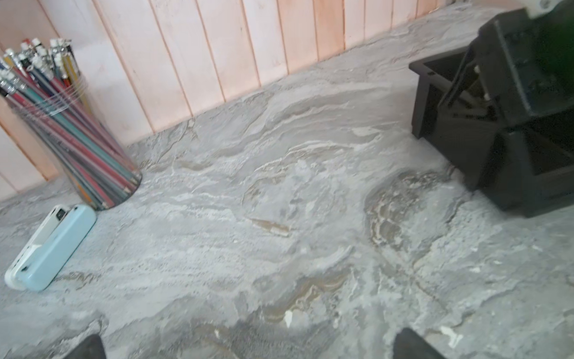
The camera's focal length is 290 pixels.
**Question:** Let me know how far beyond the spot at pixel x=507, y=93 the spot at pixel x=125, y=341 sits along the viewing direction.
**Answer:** About 0.033 m.

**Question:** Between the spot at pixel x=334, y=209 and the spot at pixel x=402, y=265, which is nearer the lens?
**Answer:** The spot at pixel x=402, y=265.

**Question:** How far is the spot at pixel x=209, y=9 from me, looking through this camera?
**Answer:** About 0.455 m.

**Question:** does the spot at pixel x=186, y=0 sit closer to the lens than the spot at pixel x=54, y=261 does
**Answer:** No.

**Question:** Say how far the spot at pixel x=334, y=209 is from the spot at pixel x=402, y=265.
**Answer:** About 0.081 m.

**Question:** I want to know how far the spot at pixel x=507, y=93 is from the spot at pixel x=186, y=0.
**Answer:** About 0.427 m.

